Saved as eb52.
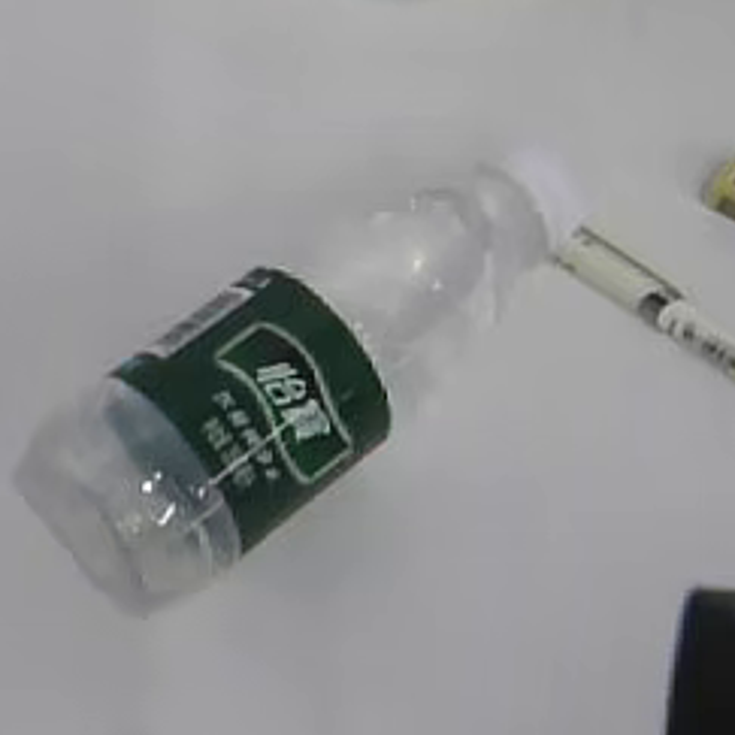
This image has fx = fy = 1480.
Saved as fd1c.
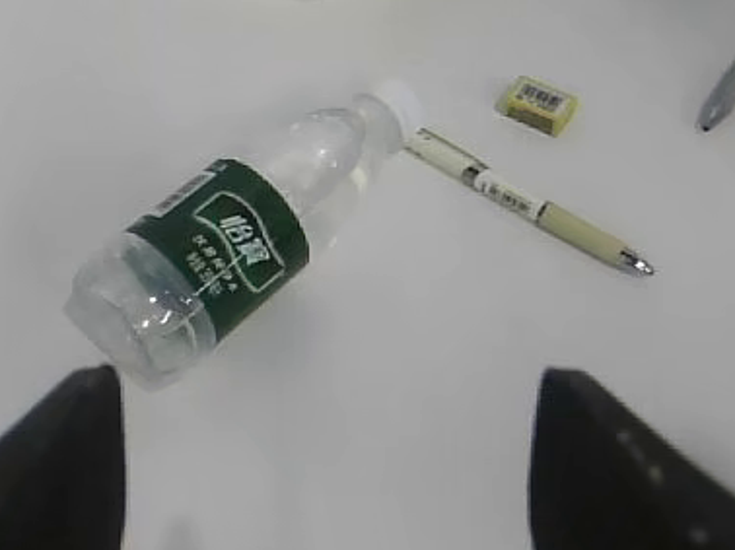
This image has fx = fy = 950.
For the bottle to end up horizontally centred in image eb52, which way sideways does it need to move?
right

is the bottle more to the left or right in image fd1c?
left

